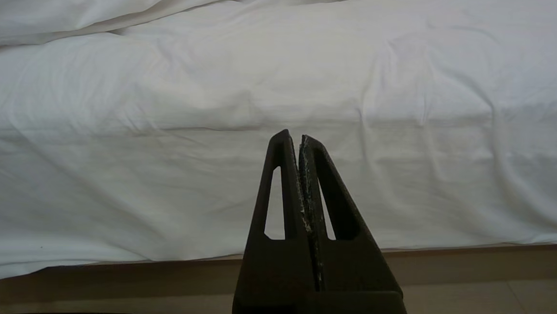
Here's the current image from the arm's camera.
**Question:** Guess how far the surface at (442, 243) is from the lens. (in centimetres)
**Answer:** 45.1

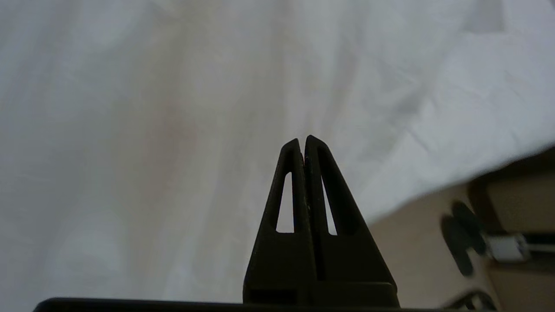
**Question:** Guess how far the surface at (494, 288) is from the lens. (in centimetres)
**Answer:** 131.7

